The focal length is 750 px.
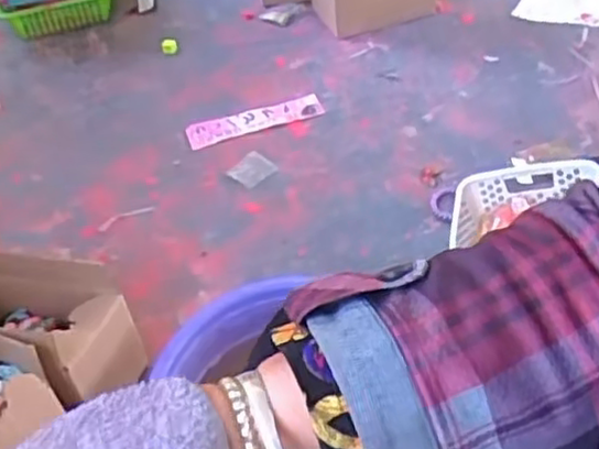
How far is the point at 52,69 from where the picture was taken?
1492mm

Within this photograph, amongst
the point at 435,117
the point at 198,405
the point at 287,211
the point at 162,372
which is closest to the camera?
the point at 198,405

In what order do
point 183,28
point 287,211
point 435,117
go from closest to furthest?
point 287,211
point 435,117
point 183,28

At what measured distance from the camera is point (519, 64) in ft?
4.509

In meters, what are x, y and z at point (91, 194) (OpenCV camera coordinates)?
(-0.321, -0.050, 1.198)

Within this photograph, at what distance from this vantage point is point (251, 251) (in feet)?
3.576

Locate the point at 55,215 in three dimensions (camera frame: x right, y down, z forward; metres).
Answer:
(-0.372, -0.018, 1.189)

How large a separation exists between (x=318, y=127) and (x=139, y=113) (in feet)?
1.080

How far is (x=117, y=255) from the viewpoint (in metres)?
1.103

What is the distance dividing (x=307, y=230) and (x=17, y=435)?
1.583ft

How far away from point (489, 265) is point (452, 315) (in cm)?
3.4

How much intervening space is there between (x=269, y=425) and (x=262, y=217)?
2.738ft

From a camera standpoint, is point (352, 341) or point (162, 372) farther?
point (162, 372)

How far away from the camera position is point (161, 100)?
1.384 meters

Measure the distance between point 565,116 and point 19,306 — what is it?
89.8 cm

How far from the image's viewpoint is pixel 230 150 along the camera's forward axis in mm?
1261

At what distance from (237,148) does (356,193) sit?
0.243m

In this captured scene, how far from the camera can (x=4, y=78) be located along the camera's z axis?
1455 mm

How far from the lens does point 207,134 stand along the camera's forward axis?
51.33 inches

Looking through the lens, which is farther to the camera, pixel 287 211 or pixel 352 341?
pixel 287 211

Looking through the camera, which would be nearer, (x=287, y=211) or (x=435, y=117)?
(x=287, y=211)

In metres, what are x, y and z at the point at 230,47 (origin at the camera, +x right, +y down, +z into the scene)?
(-0.138, -0.356, 1.491)

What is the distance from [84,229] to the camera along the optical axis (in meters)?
1.151
